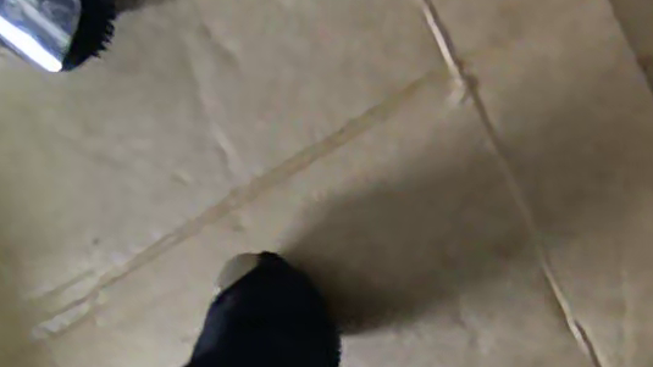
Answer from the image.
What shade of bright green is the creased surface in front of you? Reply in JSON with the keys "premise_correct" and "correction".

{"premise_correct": false, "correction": "The creased surface is brown or tan, not bright green."}

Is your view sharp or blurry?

Rather blurry

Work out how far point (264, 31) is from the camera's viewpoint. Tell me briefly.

Estimated at 0.118 m.

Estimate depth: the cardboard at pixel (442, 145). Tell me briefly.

About 0.108 m from the camera.

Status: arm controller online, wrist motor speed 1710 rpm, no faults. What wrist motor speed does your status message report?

1710 rpm

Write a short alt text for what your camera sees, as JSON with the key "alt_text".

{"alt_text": "Blurry close-up of a creased brown surface with dark objects poking in at the bottom and top left."}

